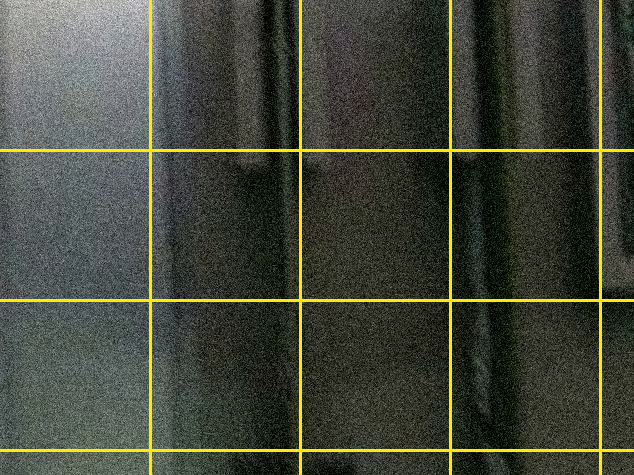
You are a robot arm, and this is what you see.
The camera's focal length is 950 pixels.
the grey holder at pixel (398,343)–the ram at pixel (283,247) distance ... 3.1 centimetres
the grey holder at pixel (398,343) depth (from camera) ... 18.4 centimetres
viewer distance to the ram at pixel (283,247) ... 17.0 centimetres
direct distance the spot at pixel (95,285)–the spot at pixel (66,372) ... 1.8 centimetres
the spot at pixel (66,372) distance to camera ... 18.6 centimetres
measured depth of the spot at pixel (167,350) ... 18.7 centimetres
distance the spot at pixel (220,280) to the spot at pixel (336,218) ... 2.5 centimetres
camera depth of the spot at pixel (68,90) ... 18.1 centimetres
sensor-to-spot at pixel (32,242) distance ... 18.3 centimetres
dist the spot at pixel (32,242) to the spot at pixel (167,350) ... 3.4 centimetres
